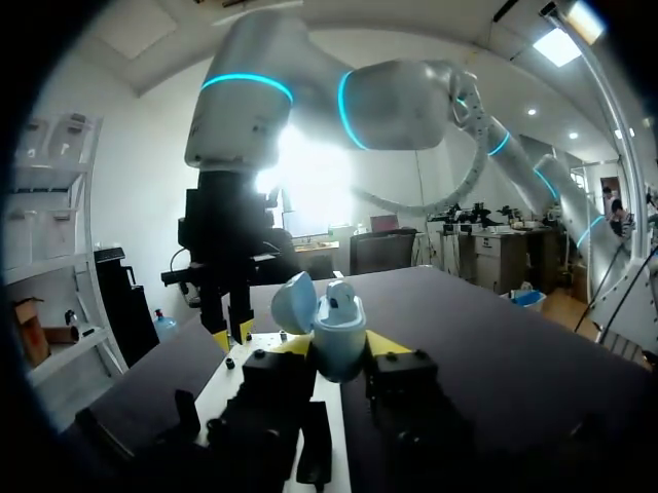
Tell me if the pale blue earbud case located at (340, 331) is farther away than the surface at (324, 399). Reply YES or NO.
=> NO.
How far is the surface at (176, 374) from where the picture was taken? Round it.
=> The depth is 20cm.
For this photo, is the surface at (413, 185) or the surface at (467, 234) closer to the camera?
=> It looks like the surface at (467, 234) is nearer.
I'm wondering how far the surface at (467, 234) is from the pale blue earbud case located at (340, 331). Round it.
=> They're about 204cm apart.
